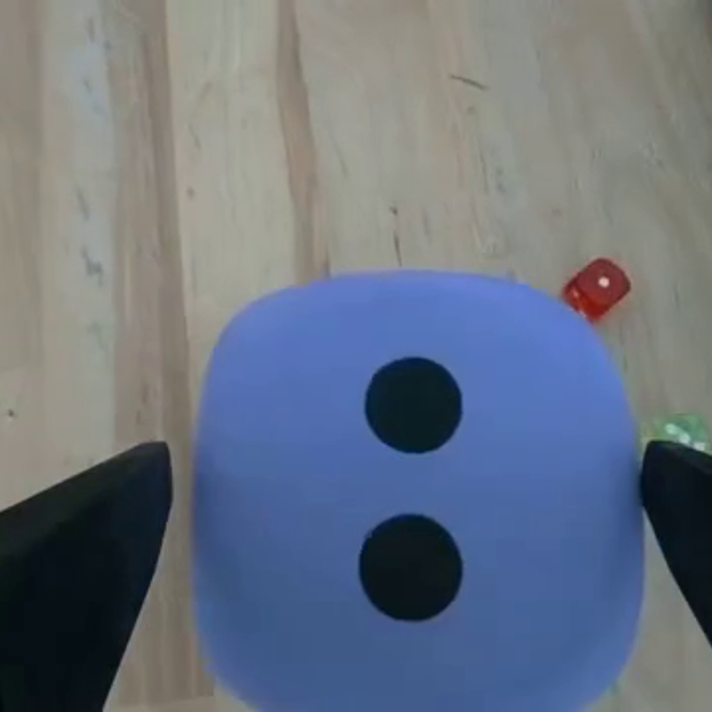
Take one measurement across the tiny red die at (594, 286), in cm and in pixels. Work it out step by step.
True size ≈ 1.4 cm
Endpoints: (579, 271), (614, 306)
Apparent size = √((614 - 579)² + (306 - 271)²) = 49 px
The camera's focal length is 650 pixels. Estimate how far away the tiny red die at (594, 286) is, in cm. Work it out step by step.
Distance = focal length · true size / apparent size = 650 · 1.4 / 49 = 18.6 cm
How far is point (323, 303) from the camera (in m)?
0.108
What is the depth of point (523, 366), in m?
0.104
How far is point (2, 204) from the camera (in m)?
0.208
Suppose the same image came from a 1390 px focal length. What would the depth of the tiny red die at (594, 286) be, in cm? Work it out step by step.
Distance = focal length · true size / apparent size = 1390 · 1.4 / 49 = 39.7 cm
